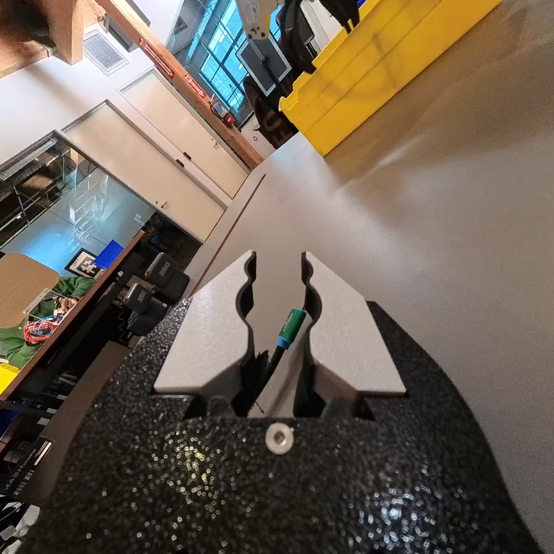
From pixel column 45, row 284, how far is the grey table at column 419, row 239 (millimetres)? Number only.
1735
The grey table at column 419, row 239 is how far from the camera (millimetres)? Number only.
167
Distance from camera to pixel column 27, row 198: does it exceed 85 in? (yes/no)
Yes.
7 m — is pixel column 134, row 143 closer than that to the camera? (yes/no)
Yes.
